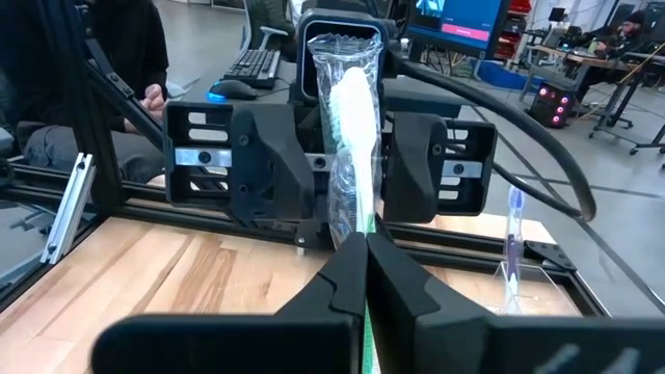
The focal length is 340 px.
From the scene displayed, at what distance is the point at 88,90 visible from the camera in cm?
42.5

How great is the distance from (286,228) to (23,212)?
1158mm

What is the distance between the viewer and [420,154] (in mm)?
156

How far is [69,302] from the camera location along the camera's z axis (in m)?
0.390

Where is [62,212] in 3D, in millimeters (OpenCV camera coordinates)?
(-367, 33, 453)

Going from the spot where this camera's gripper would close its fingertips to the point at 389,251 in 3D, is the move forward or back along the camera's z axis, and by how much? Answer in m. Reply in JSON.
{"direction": "back", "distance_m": 0.022}

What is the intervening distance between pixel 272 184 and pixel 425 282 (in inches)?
4.39

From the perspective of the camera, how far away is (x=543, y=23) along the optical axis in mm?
4608

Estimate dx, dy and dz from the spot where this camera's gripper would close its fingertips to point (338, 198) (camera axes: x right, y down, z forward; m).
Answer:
(-0.009, -0.014, 0.017)

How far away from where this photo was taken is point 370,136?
0.418 feet

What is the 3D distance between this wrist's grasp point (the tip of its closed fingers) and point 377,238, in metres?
0.012

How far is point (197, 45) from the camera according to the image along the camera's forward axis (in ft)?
13.250

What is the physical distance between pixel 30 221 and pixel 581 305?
1490mm

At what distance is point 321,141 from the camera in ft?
0.592

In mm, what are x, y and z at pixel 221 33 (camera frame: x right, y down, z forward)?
(-1575, -2184, 4743)

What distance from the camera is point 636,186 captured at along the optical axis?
3127mm

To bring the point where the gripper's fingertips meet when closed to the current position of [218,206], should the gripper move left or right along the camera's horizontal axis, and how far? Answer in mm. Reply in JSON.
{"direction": "left", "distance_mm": 76}

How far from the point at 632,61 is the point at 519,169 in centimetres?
222.3

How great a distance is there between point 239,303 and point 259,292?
0.029 meters

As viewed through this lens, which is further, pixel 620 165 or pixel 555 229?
pixel 620 165

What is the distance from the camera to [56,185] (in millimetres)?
559

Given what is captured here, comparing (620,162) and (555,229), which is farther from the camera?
(620,162)

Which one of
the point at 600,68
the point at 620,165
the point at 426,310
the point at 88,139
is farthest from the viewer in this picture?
the point at 600,68

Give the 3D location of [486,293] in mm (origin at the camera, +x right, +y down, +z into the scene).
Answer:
(226, 155, 492)

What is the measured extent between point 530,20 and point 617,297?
14.004 ft

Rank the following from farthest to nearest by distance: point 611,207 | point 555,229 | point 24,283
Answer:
point 611,207, point 555,229, point 24,283

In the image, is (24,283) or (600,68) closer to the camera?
(24,283)
